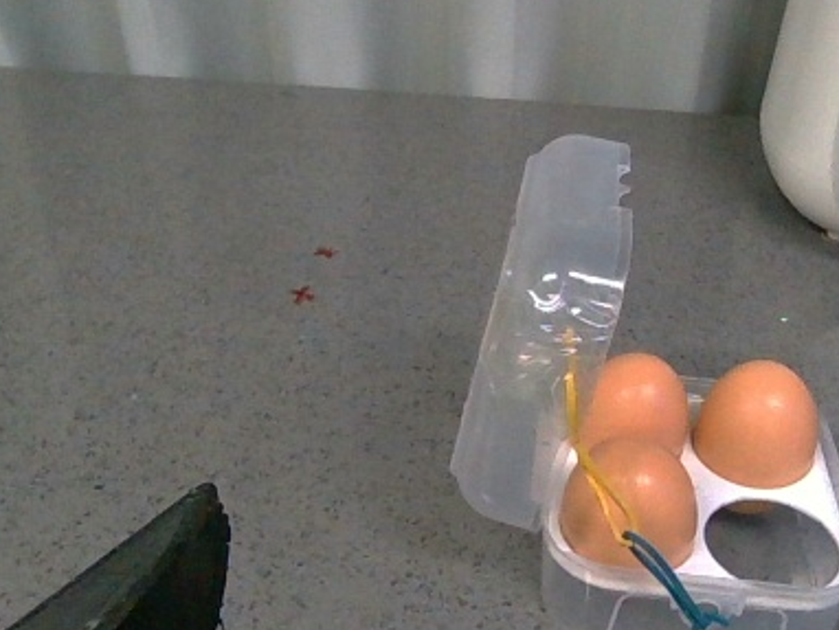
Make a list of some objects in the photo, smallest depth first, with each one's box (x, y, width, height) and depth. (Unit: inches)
brown egg: [560, 437, 138, 132]; 10.2 in
brown egg: [692, 360, 127, 130]; 11.5 in
brown egg: [580, 351, 110, 103]; 11.7 in

